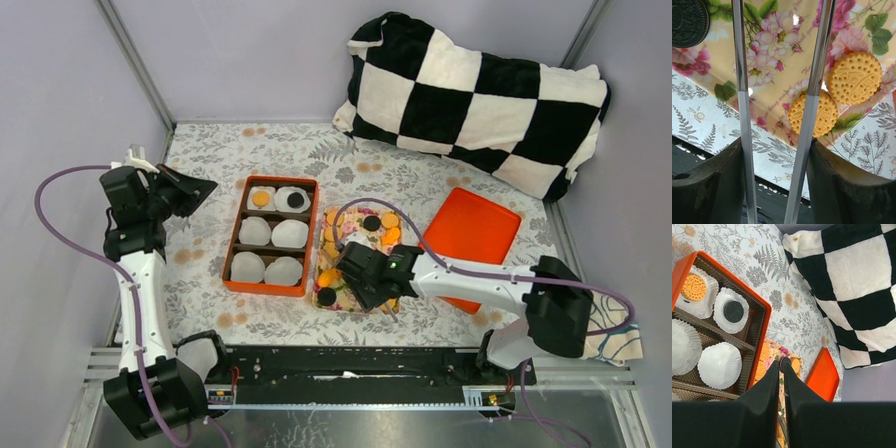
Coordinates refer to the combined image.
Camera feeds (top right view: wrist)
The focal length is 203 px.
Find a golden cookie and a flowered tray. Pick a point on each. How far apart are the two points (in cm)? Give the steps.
Golden cookie: at (854, 77), depth: about 17.7 cm
Flowered tray: at (867, 28), depth: about 16.8 cm
Difference across the image: about 4.0 cm
Depth difference = 17.7 - 16.8 = 0.9 cm
Straight-line distance = sqrt(difference across the image^2 + depth difference^2) = sqrt(4.0^2 + 0.9^2) = 4.1 cm
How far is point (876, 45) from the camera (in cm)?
17.5
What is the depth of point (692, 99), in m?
0.197
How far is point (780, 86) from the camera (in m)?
0.191
